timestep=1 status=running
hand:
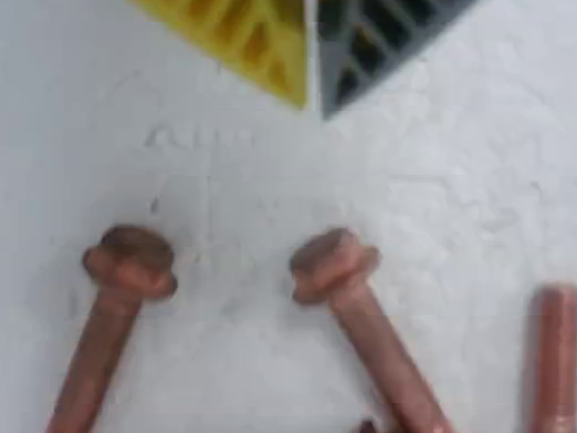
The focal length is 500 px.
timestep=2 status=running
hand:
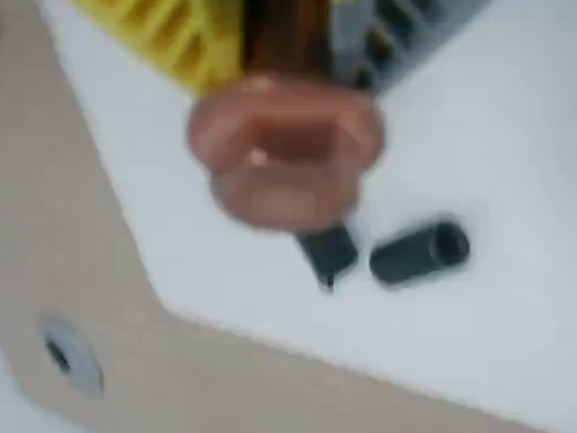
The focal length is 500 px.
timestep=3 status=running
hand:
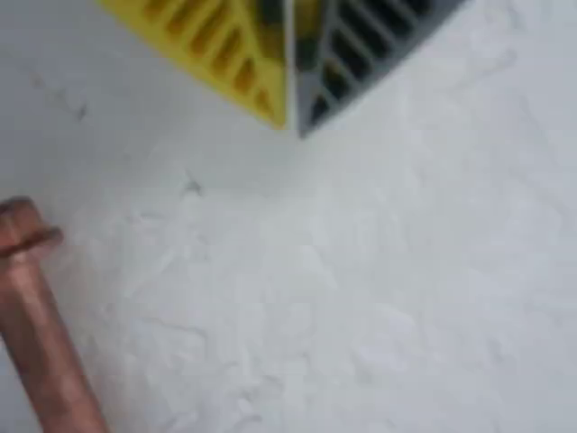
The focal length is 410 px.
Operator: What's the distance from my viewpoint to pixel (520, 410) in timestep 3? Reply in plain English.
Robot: Looks like 134 millimetres.
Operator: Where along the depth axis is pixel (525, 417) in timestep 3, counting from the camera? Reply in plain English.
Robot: It's 134 millimetres away.
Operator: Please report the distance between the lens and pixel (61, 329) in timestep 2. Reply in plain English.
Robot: Its depth is about 219 millimetres.
